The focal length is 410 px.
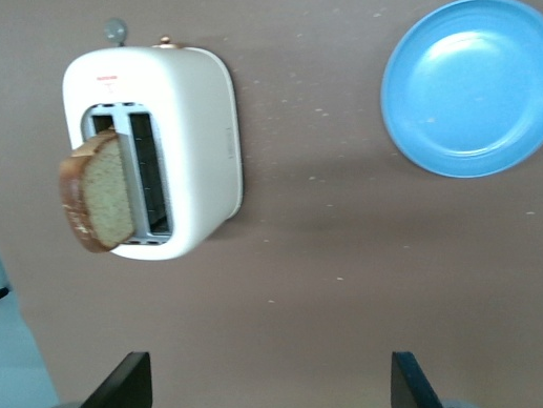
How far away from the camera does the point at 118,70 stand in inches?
15.58

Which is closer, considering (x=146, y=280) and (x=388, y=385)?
(x=388, y=385)

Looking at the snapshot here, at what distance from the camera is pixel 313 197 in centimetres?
55.8

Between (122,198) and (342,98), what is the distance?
0.28 meters

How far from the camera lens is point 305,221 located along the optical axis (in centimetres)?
57.3

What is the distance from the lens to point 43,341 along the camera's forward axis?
77.3 cm

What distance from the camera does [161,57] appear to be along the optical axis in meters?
0.40

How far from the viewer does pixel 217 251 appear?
0.62 m

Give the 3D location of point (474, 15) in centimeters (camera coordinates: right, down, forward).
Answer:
(22.3, -20.7, 43.2)

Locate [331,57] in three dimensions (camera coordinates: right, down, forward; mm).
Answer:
(74, -180, 496)

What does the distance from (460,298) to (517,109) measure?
26.2 centimetres

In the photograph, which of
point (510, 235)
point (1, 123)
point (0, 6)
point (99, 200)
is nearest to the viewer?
point (99, 200)

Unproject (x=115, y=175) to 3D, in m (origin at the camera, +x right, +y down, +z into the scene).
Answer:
(-0.156, -0.029, 0.418)

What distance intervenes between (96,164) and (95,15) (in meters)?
0.28

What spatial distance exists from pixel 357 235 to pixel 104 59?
37.0 centimetres

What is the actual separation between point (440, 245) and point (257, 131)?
0.952 feet

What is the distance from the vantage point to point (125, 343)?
72.6cm

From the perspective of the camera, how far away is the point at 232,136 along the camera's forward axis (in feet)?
1.72

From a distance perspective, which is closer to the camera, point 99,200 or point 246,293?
point 99,200

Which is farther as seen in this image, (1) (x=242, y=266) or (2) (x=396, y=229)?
(1) (x=242, y=266)

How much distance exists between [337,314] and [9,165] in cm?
56.1

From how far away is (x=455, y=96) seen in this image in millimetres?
468

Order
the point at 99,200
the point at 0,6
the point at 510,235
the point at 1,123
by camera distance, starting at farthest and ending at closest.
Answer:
1. the point at 1,123
2. the point at 0,6
3. the point at 510,235
4. the point at 99,200
